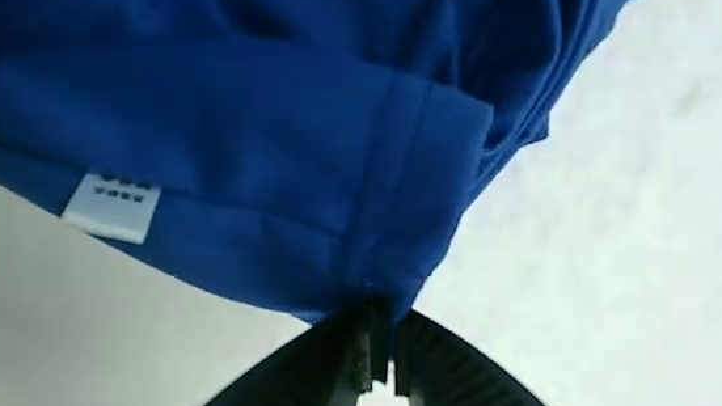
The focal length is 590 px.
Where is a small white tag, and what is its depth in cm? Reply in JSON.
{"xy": [109, 207], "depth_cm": 13.8}
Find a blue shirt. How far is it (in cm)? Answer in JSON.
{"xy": [321, 84], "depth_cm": 13.2}
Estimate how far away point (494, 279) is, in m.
0.16
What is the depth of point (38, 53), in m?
0.13
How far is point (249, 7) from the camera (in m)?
0.13
